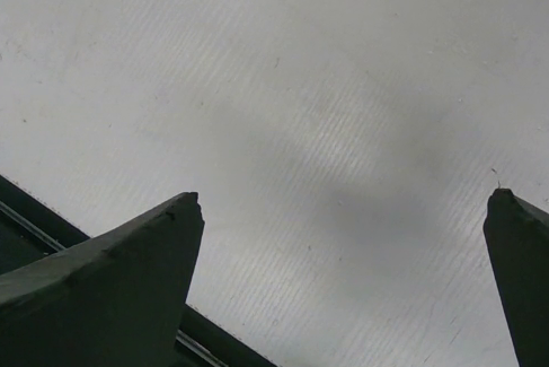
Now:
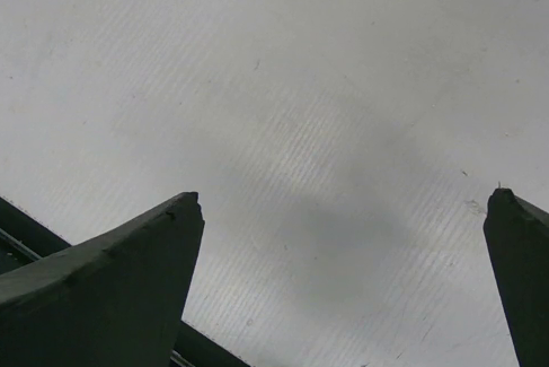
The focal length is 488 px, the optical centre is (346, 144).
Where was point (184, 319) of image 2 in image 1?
[208, 318]
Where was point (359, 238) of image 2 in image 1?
[384, 239]
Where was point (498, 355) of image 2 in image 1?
hidden
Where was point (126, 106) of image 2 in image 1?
[150, 108]
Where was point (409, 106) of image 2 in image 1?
[435, 101]
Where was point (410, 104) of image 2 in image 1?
[436, 99]
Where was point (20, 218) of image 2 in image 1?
[54, 219]
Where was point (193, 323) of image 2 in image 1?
[220, 323]
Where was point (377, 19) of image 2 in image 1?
[399, 11]
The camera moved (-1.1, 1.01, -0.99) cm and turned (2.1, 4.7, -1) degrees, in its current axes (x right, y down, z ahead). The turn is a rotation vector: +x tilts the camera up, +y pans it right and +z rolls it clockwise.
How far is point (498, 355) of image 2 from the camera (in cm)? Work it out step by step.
Match in image 1: hidden, so can't triangulate
Depth by eye: about 31.4 cm
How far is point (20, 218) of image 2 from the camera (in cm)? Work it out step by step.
Match in image 1: (54, 219)
Lens distortion: small
Without the rotation = (54, 219) rotated by (-2.1, -4.7, 1) degrees = (-7, 236)
Parallax in x = -7 - 20 = -27 px
Pixels from centre = -7 - 346 = -353 px
Depth = (focal length * move right - pixels from centre * move ahead) / parallax = (488 * (-1.1) - (-353) * (-0.99)) / (-27) = (-536.8 - 349.47) / (-27) = -886.27 / (-27) = 32.8 cm
